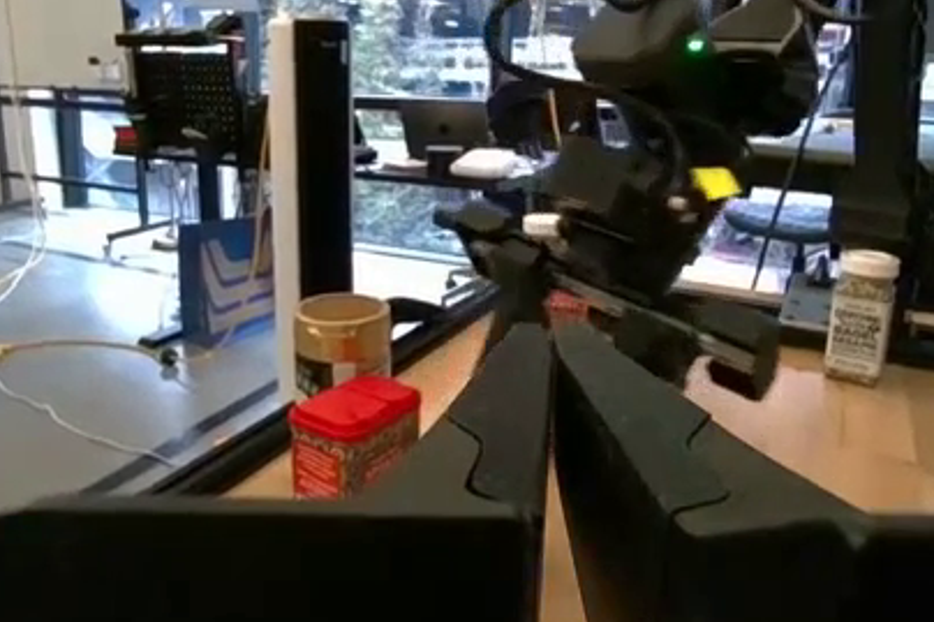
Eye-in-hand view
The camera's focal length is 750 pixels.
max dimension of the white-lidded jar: 4.4 inches.
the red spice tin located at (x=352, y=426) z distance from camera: 14.9 inches.
